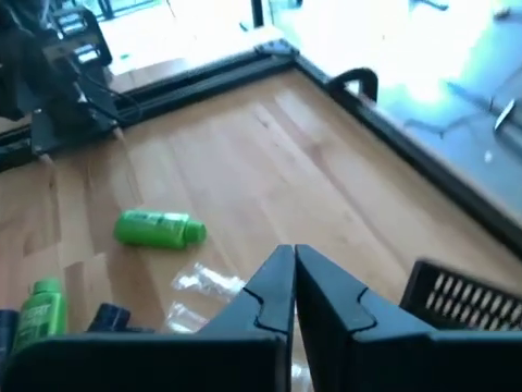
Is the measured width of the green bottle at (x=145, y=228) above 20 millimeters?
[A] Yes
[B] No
A
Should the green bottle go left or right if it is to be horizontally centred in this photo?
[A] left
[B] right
B
